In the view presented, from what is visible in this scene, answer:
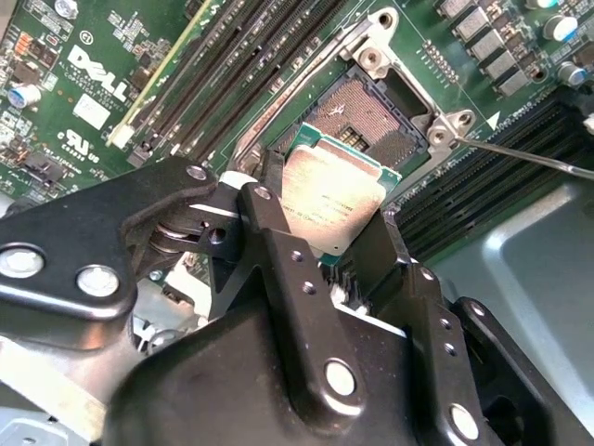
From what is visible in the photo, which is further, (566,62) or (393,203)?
(393,203)

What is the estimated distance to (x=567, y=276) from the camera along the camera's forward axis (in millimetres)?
158

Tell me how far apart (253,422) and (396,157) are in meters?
0.141

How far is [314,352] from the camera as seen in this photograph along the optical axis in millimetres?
62

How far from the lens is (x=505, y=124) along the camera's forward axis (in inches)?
6.41

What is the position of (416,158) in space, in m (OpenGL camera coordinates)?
(0.057, 0.029, -0.173)

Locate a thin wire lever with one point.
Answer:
[523,156]

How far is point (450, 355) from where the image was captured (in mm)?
82

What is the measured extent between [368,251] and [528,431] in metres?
0.074

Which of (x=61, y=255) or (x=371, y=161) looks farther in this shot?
(x=371, y=161)

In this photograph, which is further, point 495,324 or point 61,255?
point 495,324

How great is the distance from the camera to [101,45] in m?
0.149

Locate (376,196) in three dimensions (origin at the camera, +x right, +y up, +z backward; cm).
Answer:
(3.2, 1.0, -14.6)

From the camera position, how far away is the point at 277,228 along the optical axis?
96 millimetres

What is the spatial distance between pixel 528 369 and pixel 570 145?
0.118 metres

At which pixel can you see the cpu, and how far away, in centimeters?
(333, 191), 14.5 centimeters

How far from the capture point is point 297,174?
14.3cm

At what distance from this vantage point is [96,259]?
6.3 centimetres
